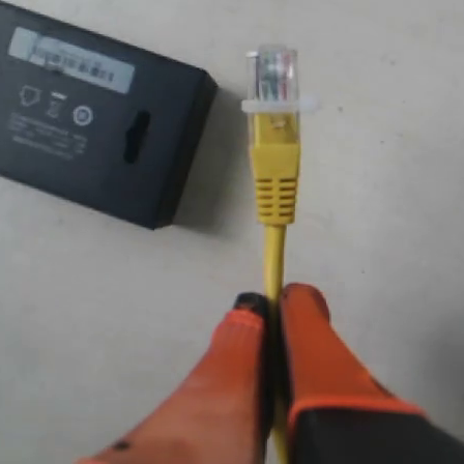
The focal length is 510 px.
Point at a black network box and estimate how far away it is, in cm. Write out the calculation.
Pixel: (73, 107)
Endpoints: (40, 190), (94, 32)
Span in the image = sqrt((94 - 40)**2 + (190 - 32)**2) = 167 px
Real span ~ 5.2 cm
Distance from the camera = focal length * real span / span in the image = 510 * 5.2 / 167 = 15.9 cm
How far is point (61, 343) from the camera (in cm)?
18.3
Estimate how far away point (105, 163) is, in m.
0.159
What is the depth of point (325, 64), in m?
0.180
